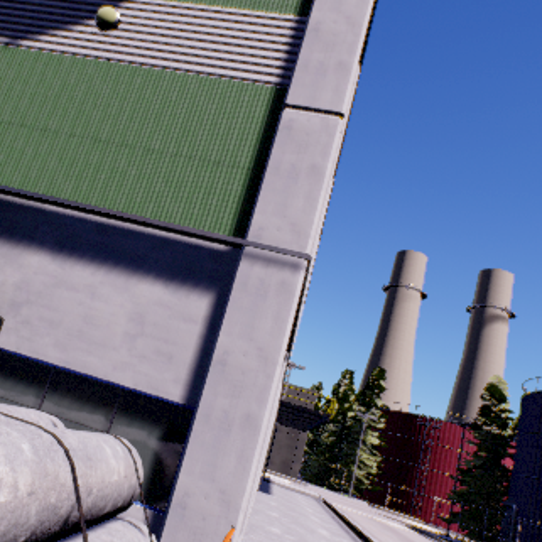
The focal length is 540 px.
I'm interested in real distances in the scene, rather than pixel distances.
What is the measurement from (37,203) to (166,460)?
4730 mm

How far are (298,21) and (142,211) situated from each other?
14.6 feet

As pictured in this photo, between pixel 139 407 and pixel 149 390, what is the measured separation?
316 mm

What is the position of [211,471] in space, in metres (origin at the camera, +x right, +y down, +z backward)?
(-0.84, 2.71, -7.26)

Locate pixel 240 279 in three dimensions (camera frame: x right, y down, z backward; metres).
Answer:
(-0.50, 0.13, -8.10)

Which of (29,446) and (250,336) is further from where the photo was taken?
(250,336)

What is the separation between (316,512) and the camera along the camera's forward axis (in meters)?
34.2

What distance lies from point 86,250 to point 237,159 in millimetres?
2898

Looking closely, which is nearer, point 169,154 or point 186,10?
point 169,154

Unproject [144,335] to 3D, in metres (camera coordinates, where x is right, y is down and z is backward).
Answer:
(-1.96, 0.98, -8.03)

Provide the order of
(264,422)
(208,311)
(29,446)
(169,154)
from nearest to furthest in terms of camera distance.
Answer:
(29,446) → (264,422) → (208,311) → (169,154)

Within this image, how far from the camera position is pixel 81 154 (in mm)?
9003

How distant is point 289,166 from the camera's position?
8.69 meters

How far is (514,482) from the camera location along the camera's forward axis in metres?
44.3

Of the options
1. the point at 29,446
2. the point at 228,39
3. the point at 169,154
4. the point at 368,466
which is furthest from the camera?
the point at 368,466

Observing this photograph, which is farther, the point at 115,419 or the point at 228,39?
the point at 228,39

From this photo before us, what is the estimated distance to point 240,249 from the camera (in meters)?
8.46

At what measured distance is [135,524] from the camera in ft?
21.6

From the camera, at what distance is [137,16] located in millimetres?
9925

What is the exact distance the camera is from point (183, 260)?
8405 millimetres

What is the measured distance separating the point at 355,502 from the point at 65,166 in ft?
204

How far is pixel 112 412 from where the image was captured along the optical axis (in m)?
7.79

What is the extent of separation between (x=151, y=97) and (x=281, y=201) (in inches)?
124
